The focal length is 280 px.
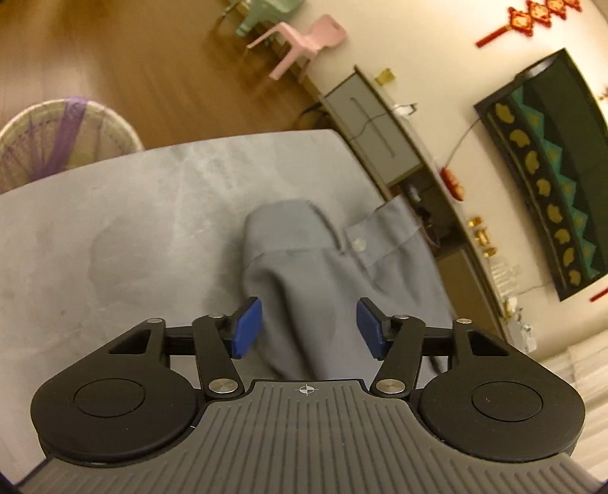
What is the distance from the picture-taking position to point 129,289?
0.472 feet

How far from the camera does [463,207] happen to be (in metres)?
1.679

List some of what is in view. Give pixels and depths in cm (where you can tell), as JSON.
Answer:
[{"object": "buttoned cuff", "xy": [357, 245]}, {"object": "pink chair", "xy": [308, 42], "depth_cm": 164.1}, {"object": "grey padded table", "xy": [114, 228], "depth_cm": 15.2}, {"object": "woven basket", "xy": [57, 137]}, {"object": "grey-blue shirt", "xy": [304, 262]}]

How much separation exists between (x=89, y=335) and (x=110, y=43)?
132.4 centimetres

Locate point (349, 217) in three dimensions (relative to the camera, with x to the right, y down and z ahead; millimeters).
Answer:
(52, -28, 380)

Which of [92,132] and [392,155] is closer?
[92,132]

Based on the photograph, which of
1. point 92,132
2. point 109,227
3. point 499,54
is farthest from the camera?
point 499,54

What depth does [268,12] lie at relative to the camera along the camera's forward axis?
1.555 meters

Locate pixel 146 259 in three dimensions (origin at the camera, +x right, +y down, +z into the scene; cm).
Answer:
(-10.8, 1.4, 16.1)

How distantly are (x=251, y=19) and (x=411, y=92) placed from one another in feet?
4.176

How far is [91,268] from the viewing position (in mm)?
131

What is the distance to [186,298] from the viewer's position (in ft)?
0.558

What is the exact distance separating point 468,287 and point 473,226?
454mm

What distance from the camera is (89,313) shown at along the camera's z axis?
0.390 feet

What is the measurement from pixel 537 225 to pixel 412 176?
909 mm

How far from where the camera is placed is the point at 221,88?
1155 millimetres

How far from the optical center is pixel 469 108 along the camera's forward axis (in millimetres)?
1439

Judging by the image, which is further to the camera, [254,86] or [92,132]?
[254,86]
